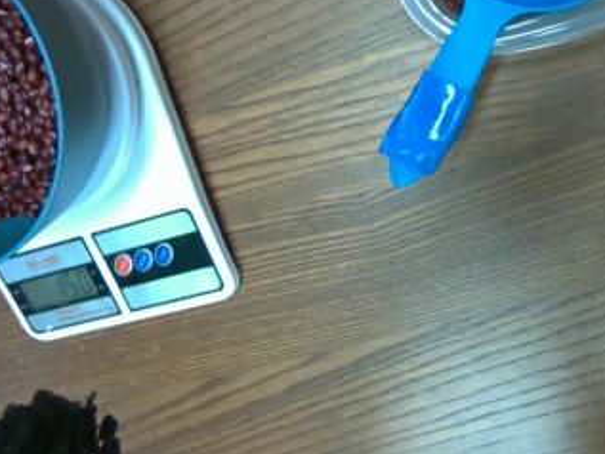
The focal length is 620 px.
> quick q: pixel (136,443) under 580 mm from the cam? (Y/N)
Y
> What's the as-the-crow-flies distance from pixel (10,159) to pixel (481,260) in millimetres? Just the number.
263
> Pixel (277,115) and pixel (457,163): distance in millimetres? Just the number.
106
> Tell me the distance between the camera and pixel (481,260). (Unit: millimetres) Just the number.
348
> What is the distance between the camera and pixel (117,222) in millimetres? Just the number.
385
> How far does the camera sit from pixel (495,138) in millimetres? Just the number.
327
> depth of pixel (277,115)
(Unit: millimetres) Just the number.
360
